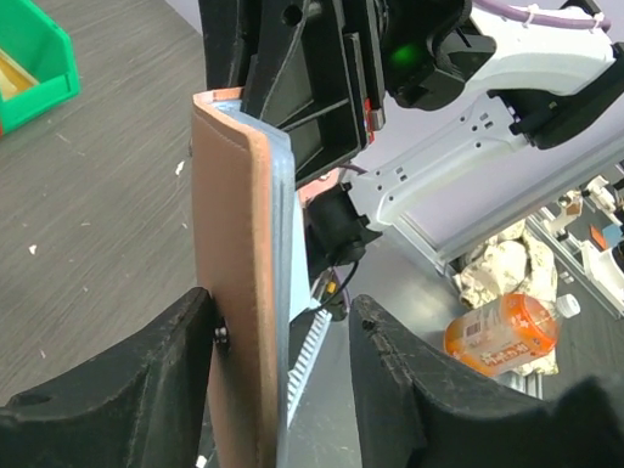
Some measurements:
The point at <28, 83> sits 58.3 cm from the camera.
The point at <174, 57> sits 79.8 cm from the camera.
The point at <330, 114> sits 22.3 cm from the camera.
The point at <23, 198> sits 51.6 cm from the camera.
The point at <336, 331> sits 72.0 cm from the camera.
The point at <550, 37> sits 41.7 cm from the camera.
